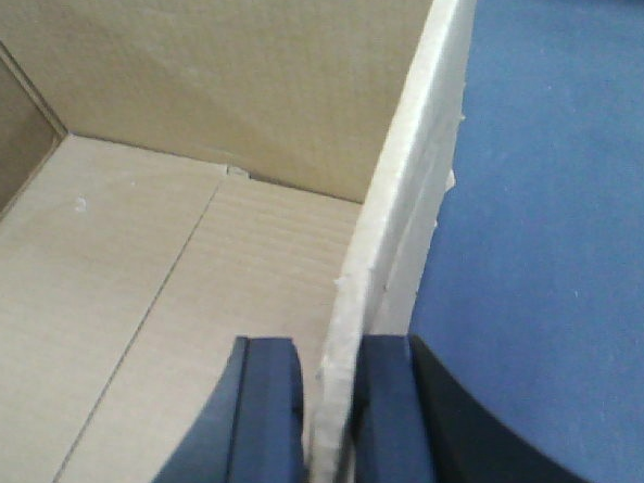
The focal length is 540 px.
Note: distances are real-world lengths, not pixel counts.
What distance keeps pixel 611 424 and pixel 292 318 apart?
0.907ft

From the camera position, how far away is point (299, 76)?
27.9 centimetres

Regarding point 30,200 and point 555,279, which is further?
point 555,279

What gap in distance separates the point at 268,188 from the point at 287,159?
0.033 metres

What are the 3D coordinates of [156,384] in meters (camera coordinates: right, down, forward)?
(-0.091, 0.079, 0.300)

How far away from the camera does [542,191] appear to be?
544mm

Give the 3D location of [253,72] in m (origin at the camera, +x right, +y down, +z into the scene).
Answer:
(-0.037, -0.092, 0.288)

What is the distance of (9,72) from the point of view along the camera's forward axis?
1.172 ft

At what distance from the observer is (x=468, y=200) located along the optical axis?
511 mm

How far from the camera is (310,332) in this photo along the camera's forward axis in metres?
0.314

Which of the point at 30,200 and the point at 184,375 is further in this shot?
the point at 30,200

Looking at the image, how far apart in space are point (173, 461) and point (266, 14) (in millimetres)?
224

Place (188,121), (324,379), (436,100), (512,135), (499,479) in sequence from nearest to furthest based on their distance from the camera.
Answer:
1. (499,479)
2. (324,379)
3. (436,100)
4. (188,121)
5. (512,135)

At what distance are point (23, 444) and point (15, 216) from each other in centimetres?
16.2

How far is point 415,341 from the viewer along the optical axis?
0.105m

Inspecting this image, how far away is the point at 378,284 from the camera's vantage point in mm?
115

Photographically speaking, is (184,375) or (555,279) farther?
(555,279)

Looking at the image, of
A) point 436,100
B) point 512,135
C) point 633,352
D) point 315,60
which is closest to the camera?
point 436,100

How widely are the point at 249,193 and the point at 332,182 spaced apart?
59mm

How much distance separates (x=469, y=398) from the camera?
0.087 meters

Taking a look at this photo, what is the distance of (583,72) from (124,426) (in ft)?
2.054

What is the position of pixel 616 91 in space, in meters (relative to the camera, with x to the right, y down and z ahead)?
(0.338, -0.173, 0.621)

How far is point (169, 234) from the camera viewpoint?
13.93 inches
